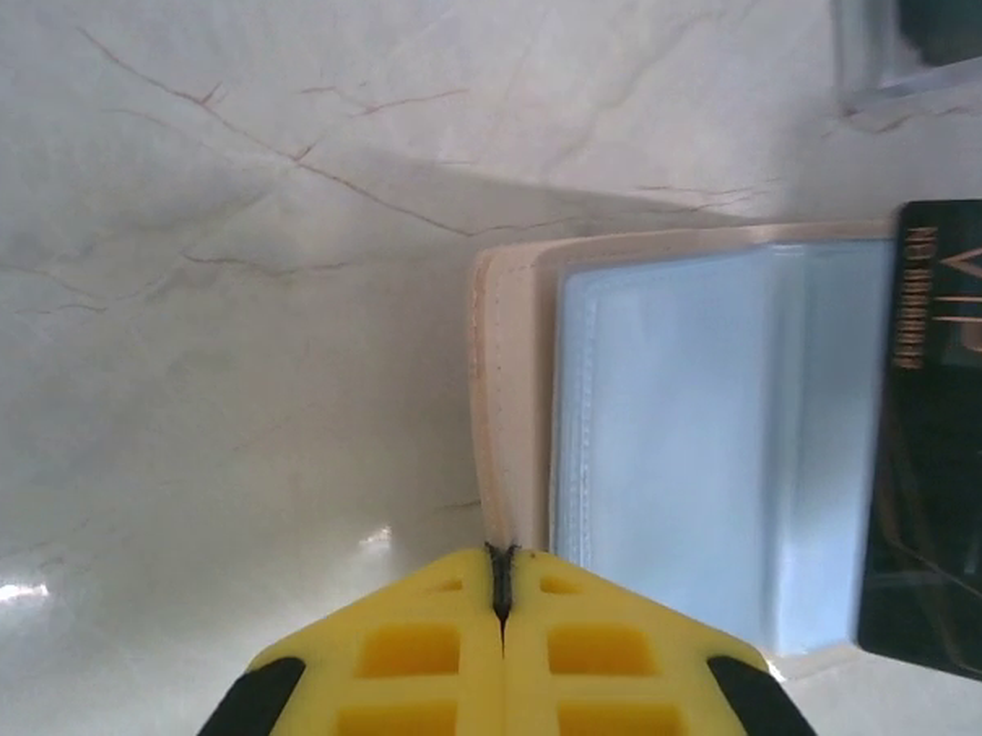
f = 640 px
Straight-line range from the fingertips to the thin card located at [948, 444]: 8.2 centimeters.
